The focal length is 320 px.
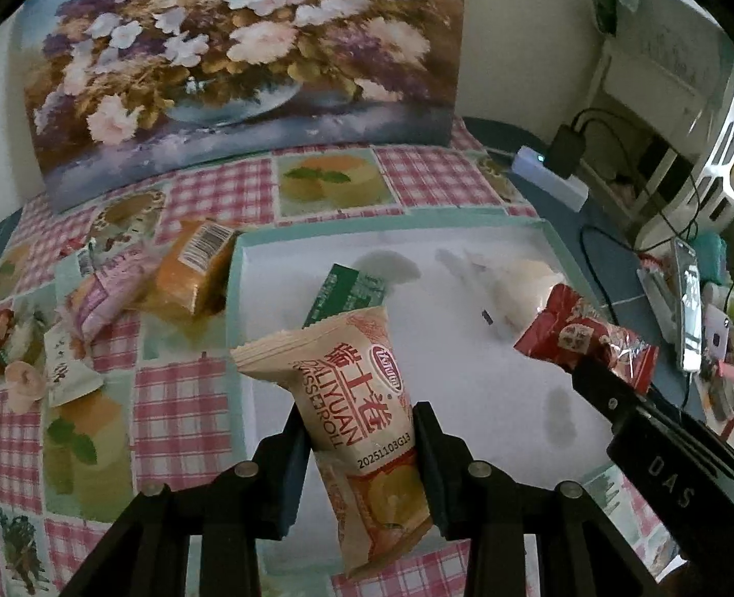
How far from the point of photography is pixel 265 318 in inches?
8.62

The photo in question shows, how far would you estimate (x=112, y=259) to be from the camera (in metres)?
0.20

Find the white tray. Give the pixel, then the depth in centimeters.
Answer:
(463,347), 22.2 centimeters

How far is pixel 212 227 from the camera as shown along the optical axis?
0.706ft

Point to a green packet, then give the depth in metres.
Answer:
(347, 293), 0.207 metres

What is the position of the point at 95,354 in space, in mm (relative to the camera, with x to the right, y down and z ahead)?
(-227, 40, 189)

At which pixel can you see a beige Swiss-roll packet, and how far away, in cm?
(354, 414), 9.3 cm

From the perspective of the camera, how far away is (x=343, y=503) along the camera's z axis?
9.1 centimetres

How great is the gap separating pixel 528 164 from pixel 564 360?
0.34m

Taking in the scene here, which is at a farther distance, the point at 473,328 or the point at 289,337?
the point at 473,328

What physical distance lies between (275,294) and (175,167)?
0.844 ft

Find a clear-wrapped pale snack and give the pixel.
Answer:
(514, 284)

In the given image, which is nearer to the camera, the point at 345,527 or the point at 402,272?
the point at 345,527

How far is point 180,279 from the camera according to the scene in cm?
18.9

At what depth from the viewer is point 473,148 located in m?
0.40

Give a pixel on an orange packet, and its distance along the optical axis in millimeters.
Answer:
(196, 269), 197 millimeters

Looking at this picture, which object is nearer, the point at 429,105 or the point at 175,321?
the point at 175,321

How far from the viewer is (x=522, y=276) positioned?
0.22 m

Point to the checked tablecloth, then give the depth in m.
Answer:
(175, 403), 0.179 m

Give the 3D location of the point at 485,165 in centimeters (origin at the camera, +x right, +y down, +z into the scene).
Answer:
(15.8, -18.0, 37.7)

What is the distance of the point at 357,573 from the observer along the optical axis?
0.267 feet

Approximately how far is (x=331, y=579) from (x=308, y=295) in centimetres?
19.6

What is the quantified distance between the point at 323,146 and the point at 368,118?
67mm
